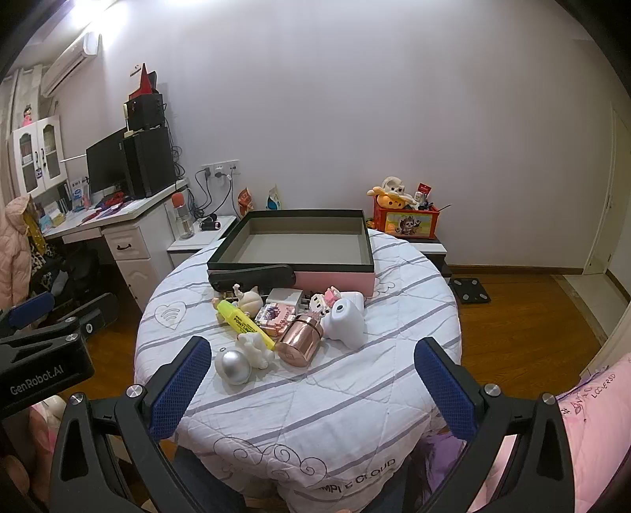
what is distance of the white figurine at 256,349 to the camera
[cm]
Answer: Estimated at 27.0 cm.
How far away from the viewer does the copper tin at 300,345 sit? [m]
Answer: Depth: 0.274 m.
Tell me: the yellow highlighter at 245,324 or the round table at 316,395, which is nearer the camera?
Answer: Looks like the round table.
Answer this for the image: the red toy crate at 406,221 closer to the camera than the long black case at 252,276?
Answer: no
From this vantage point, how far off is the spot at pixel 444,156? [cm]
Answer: It's about 113.5 cm away.
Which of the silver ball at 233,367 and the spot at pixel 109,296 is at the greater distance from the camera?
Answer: The silver ball at 233,367 is the farther one.
